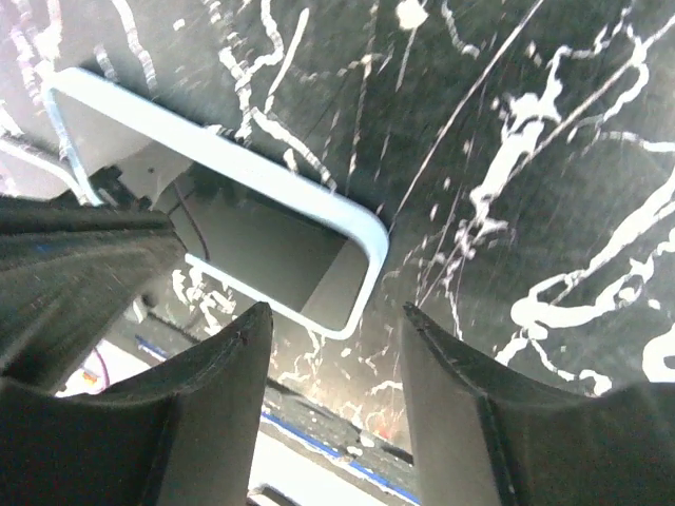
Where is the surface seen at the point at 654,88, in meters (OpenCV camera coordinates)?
(0.064, -0.034, 0.083)

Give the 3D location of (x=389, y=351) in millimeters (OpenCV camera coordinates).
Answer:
(25, 46, 200)

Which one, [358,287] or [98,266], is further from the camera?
[358,287]

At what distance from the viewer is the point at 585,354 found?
0.464ft

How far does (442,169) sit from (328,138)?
37 millimetres

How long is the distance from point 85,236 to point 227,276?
0.10 meters

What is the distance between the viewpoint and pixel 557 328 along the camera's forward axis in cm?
13.9

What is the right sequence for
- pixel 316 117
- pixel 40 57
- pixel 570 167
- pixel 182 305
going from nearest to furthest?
pixel 570 167 → pixel 316 117 → pixel 40 57 → pixel 182 305

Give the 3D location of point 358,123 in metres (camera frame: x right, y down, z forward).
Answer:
(0.006, -0.039, 0.122)

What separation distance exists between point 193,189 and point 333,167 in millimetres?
78

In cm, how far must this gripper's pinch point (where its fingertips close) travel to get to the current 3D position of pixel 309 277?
4.2

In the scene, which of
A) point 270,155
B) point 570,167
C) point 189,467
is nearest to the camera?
point 189,467

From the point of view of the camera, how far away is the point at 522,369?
0.16 metres

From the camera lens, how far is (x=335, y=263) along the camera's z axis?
17.1 centimetres

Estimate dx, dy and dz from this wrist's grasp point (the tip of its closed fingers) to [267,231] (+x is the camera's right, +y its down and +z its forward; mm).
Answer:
(-29, -31, 30)

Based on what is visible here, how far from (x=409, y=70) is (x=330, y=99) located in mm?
26

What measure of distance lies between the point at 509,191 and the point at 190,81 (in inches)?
4.35

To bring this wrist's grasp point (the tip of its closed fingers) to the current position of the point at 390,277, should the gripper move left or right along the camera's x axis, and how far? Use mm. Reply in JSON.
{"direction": "right", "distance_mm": 22}

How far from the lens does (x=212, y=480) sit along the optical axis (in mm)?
78

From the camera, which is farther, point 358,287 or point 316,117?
point 358,287

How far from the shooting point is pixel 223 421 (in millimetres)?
84

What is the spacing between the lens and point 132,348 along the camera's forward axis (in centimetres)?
44.4

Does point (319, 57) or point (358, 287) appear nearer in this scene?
point (319, 57)

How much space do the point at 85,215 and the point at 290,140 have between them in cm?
7.4

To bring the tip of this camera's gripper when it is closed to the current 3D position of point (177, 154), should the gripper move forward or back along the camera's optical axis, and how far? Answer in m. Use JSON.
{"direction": "forward", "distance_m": 0.022}

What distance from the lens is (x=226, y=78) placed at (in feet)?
0.44

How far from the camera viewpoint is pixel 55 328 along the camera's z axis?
0.13m
